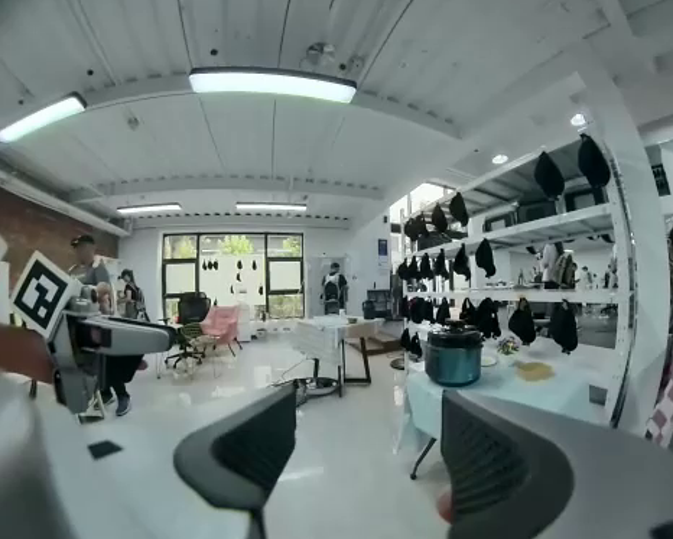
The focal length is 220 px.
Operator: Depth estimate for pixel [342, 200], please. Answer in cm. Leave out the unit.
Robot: 448.7
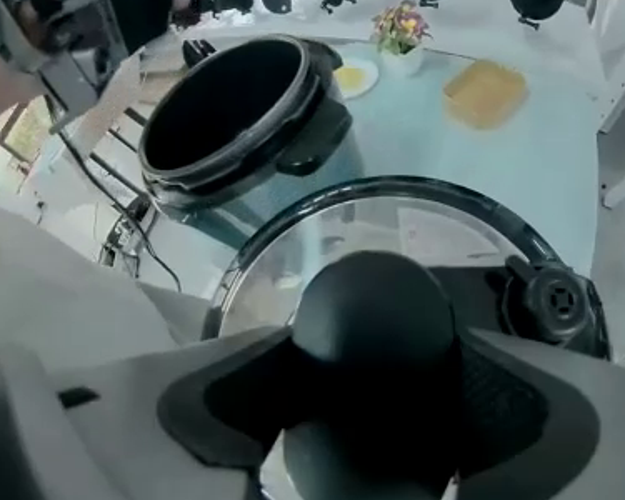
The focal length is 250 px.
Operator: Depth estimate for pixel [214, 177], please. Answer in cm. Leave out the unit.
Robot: 21.5
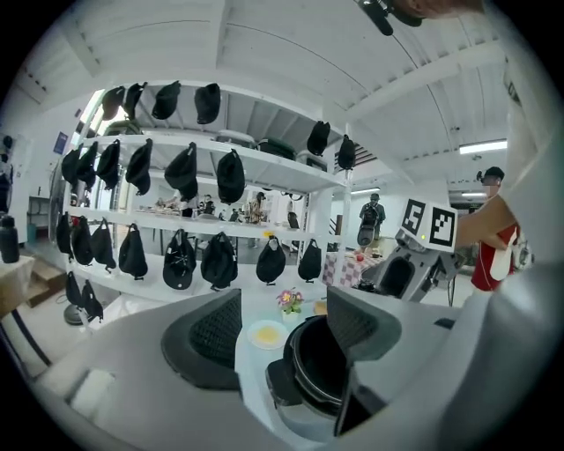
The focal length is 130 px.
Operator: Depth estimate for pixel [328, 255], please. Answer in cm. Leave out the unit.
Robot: 152.3
